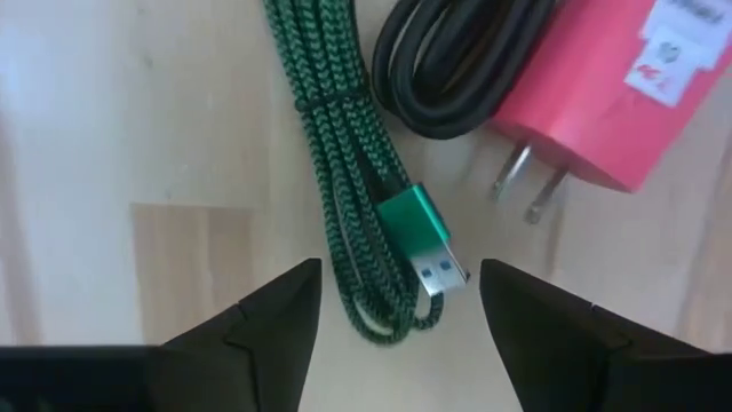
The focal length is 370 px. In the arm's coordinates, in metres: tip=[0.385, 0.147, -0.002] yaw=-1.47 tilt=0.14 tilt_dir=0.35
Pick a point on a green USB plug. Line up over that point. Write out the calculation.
Green USB plug: at (422, 238)
Going straight down, the gripper lands at: (403, 271)
Gap right in the picture ≈ 0.003 m
Gap up in the picture ≈ 0.013 m
Picture right, in the arm's axes = (cos(yaw), sin(yaw)) = (cos(-1.47), sin(-1.47)) = (0.101, -0.995)
Picture up, in the arm's axes = (-sin(yaw), cos(yaw)) = (0.995, 0.101)
Move = gap right × picture right + gap up × picture up = 0.003 × (0.101, -0.995) + 0.013 × (0.995, 0.101) = (0.013, -0.002) m
Goal = tip + move = (0.385, 0.147) + (0.013, -0.002) = (0.398, 0.145) m
Distance to move = √(0.013² + (-0.002)²) = 0.013 m
Already lined up (within 0.02 m)? 0.013 < 0.02, so yes
